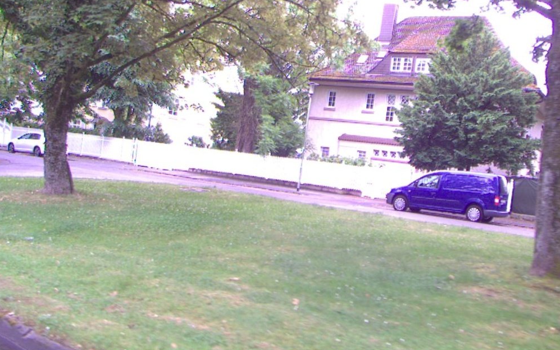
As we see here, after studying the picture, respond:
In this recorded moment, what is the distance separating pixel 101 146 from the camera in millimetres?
40042

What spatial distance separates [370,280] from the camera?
6.87 m

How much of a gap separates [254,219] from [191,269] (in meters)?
5.42

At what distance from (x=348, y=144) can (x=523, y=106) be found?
46.6ft

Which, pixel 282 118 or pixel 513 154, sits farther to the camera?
pixel 282 118

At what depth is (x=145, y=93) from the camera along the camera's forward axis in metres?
41.2

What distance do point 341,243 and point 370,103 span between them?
1085 inches

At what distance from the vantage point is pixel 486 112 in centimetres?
2433

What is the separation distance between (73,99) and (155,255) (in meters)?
6.38

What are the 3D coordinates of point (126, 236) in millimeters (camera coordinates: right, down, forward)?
(-2551, 1018, 9807)

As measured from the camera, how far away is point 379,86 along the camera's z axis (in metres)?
34.9

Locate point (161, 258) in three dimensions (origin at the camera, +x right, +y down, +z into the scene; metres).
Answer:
(-1.61, 1.12, 7.98)

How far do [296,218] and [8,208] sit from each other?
5874 millimetres

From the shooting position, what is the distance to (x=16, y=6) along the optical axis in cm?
1304

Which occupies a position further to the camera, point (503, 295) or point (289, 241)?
point (289, 241)

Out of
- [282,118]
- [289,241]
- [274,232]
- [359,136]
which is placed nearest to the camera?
[289,241]

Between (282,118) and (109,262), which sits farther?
(282,118)

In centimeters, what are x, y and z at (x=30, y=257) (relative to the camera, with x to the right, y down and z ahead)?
(-304, 99, 732)

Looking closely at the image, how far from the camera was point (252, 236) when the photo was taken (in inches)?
401

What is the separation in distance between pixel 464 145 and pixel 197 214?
1627cm

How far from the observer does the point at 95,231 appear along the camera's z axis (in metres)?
10.0

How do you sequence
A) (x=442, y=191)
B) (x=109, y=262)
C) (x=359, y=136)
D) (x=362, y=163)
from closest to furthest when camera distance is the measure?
(x=109, y=262) → (x=442, y=191) → (x=362, y=163) → (x=359, y=136)

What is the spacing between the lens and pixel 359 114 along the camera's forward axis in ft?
120
